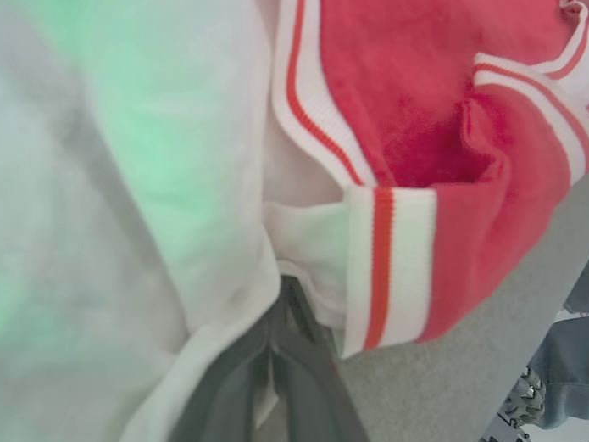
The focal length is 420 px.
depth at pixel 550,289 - 189 mm
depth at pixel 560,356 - 572 mm
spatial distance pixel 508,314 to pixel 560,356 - 520 mm
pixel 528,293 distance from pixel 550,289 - 22 mm
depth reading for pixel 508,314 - 164 mm
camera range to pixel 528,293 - 176 mm
